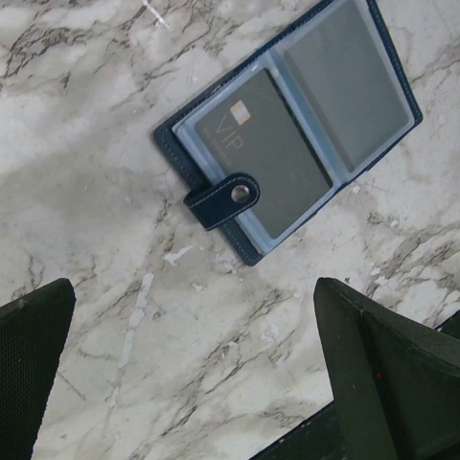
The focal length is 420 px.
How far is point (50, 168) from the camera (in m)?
0.212
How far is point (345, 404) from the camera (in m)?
0.118
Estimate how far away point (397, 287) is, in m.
0.319
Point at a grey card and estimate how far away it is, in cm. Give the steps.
Location: (250, 134)
Opposite edges: (228, 96), (307, 209)
Size in the image = sqrt((307 - 228)^2 + (209 - 96)^2) = 138 px
Actual size ≈ 8.4 cm
Distance from the camera = focal length * actual size / size in the image = 420 * 8.4 / 138 = 25.6 cm
